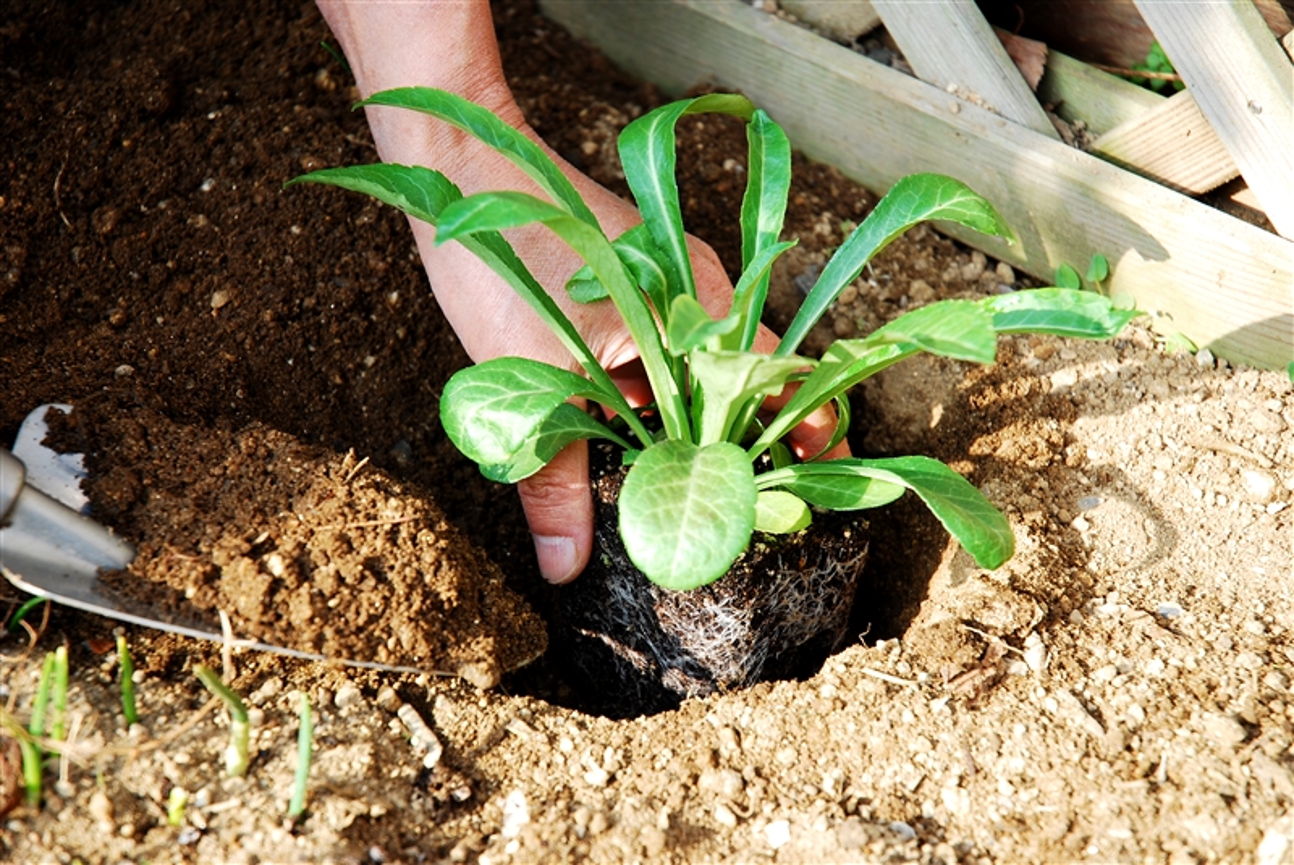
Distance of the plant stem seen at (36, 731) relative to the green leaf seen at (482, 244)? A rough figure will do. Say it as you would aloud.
one hundred eighty-eight millimetres

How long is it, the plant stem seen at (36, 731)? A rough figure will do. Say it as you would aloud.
forty-one millimetres

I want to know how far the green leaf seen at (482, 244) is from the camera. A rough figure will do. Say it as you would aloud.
four hundred forty-eight millimetres

